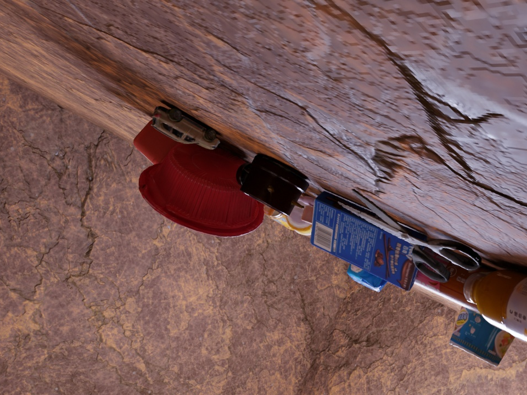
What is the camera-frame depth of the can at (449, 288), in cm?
66.5
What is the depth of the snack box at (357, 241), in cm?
67.9
